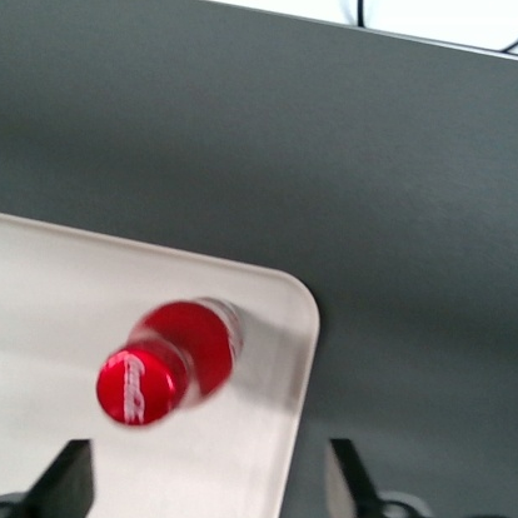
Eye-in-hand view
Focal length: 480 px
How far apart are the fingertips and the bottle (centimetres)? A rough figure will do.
6 cm
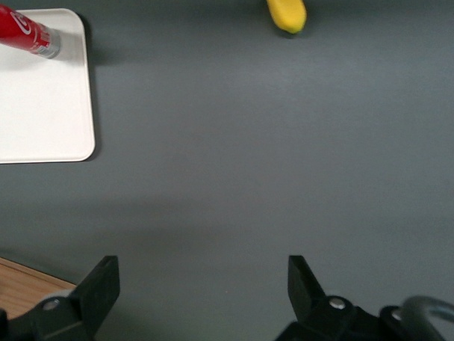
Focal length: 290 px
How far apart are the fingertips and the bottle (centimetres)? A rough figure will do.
44 cm
